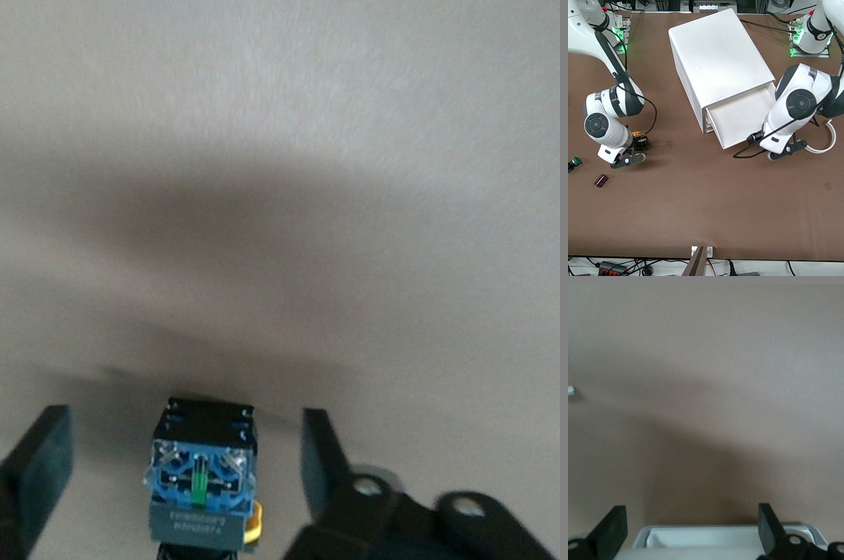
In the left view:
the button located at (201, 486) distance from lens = 6.7 inches
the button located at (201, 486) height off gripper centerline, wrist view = down: 0.8 inches
